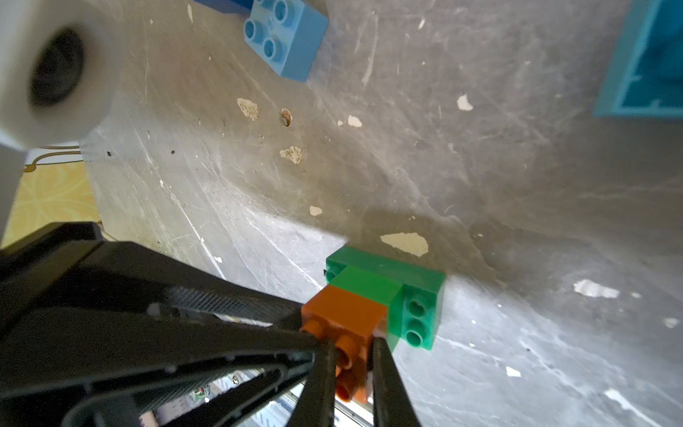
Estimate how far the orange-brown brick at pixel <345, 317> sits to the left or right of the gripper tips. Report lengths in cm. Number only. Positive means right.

-0.2

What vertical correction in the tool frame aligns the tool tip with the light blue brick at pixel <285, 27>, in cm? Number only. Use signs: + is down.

-11.0

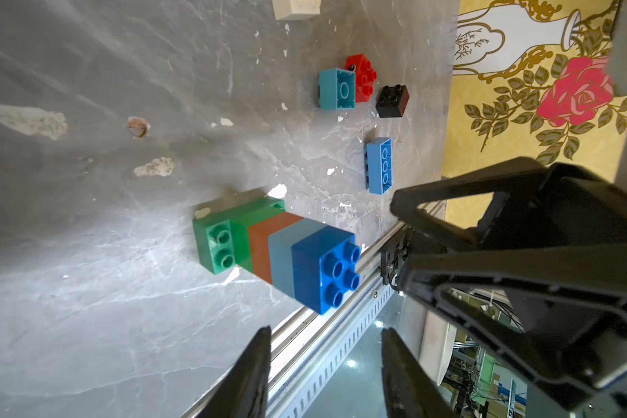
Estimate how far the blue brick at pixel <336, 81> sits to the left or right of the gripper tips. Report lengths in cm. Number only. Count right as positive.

1.2

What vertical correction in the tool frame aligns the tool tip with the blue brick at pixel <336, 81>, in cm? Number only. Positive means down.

-7.9

